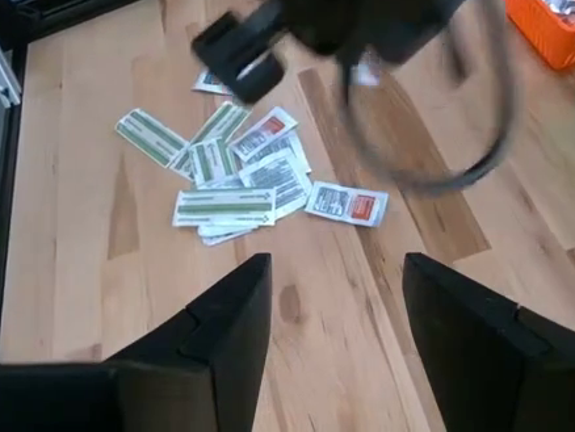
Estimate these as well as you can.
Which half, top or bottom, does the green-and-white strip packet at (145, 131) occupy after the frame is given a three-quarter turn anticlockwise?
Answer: top
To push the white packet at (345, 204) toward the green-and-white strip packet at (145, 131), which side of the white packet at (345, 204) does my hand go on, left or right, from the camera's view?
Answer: right
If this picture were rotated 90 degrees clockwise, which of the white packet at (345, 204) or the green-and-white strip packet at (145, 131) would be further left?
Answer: the white packet
